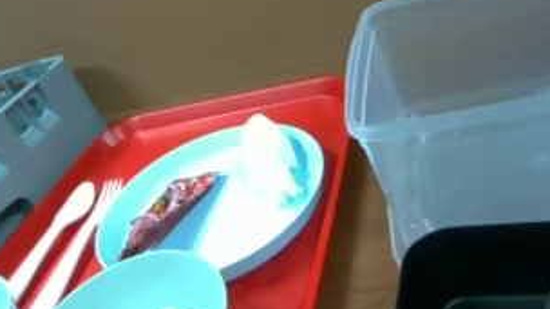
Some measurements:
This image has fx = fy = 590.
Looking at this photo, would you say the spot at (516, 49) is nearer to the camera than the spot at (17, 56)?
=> yes
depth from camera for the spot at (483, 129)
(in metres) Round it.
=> 0.28 meters
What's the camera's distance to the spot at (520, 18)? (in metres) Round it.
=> 0.42 meters
